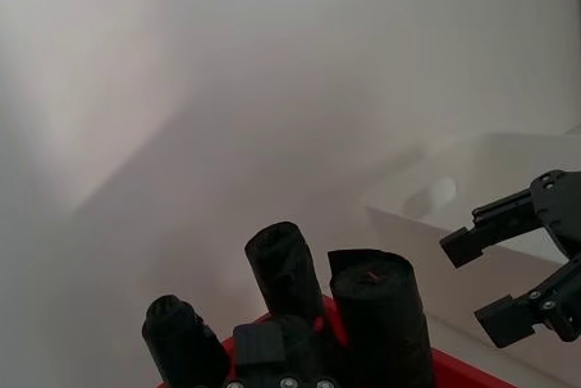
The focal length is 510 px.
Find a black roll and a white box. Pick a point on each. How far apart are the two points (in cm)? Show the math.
Black roll: pixel (187, 351), depth ≈ 31.8 cm
White box: pixel (422, 204), depth ≈ 55.4 cm
Gap in the image plane ≈ 24.8 cm
Depth gap = 55.4 − 31.8 = 23.6 cm
Total distance = √(gap in the image plane² + depth gap²) = √(24.8² + 23.6²) = 34.2 cm
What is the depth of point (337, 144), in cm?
58.4
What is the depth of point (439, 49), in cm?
64.4
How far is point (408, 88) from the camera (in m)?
0.627
